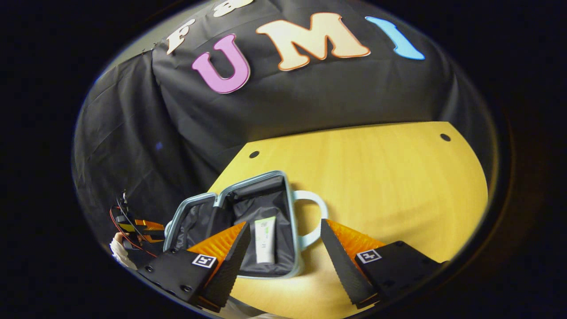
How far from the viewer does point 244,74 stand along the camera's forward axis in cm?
47.6

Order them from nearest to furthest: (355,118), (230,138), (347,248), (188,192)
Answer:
(347,248)
(355,118)
(230,138)
(188,192)

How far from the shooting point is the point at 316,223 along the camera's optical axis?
0.298 meters

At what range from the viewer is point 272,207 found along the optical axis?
35.8 centimetres

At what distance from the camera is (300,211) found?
1.133 feet

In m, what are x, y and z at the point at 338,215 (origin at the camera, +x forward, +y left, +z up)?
(0.301, -0.129, -0.137)

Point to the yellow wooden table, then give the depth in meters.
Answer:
(381, 177), 0.328 meters

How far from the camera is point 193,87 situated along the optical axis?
1.851 feet

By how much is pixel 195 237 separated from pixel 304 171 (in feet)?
1.390

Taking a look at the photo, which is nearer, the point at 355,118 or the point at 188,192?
the point at 355,118

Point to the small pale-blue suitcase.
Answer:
[292, 261]

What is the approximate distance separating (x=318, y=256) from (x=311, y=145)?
0.452 metres

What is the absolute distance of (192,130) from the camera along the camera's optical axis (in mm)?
807

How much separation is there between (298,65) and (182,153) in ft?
3.291

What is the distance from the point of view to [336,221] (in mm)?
290

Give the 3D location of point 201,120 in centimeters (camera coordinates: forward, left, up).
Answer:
(73.1, 50.3, 30.2)

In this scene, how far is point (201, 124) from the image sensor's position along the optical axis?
2.465ft

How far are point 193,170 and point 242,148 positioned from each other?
55.8 centimetres

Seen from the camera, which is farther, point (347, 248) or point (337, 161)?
point (337, 161)
